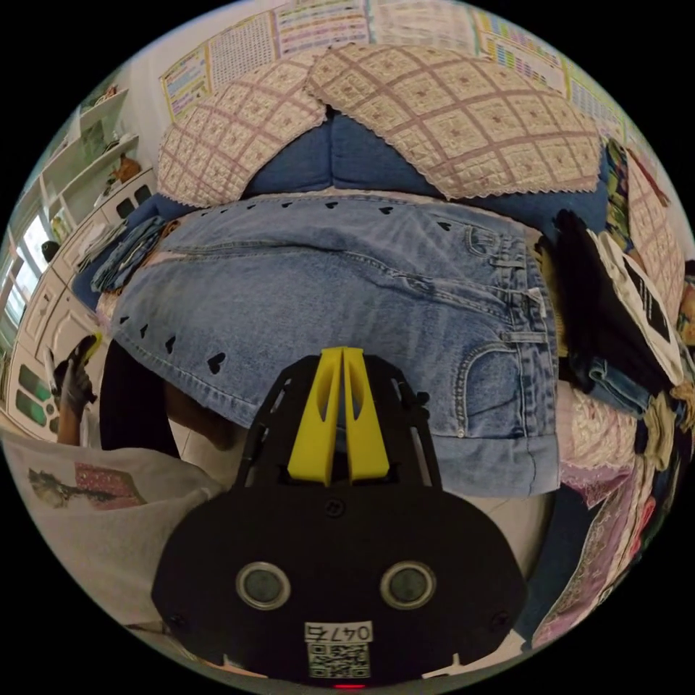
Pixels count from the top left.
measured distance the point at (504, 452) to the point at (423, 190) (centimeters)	88
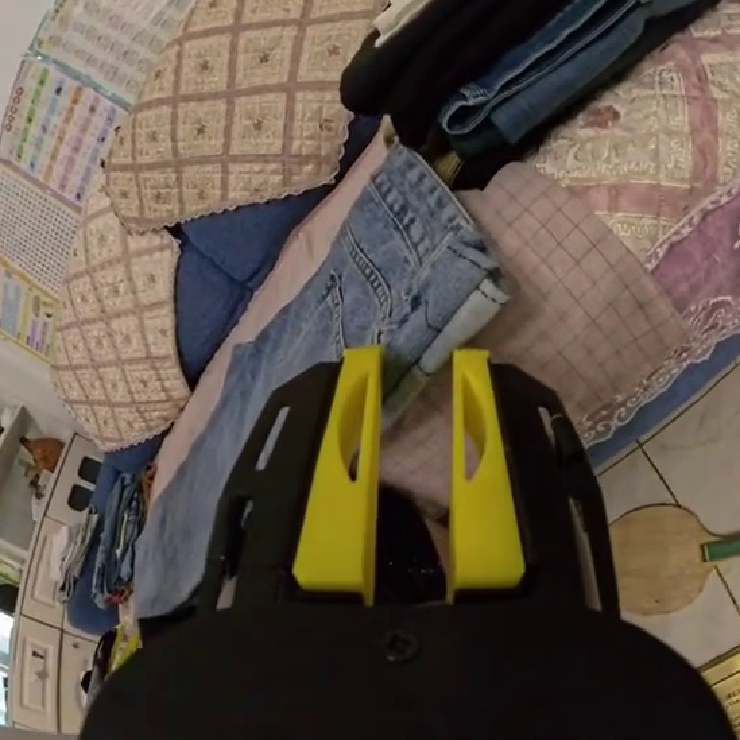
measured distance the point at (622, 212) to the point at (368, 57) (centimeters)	35
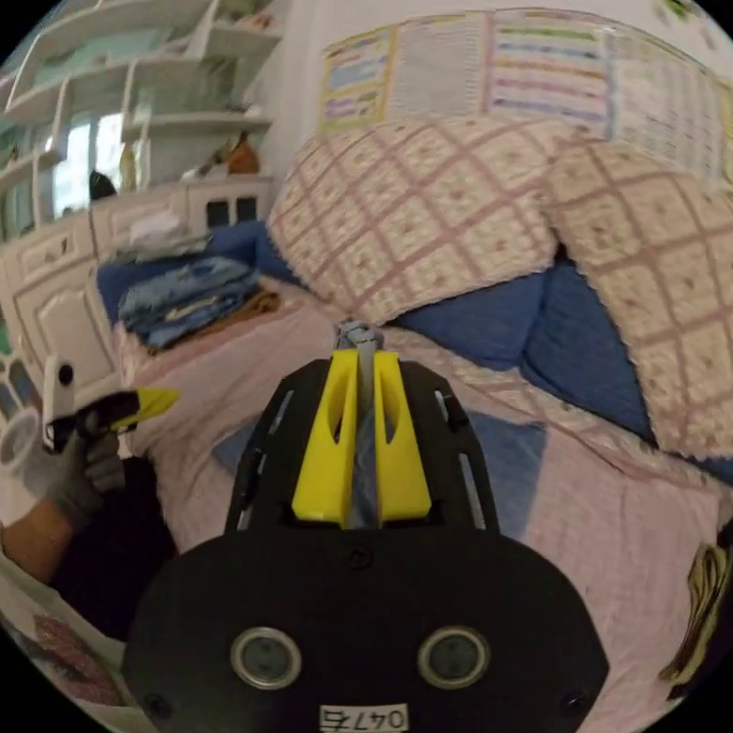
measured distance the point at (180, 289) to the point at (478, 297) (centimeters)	102
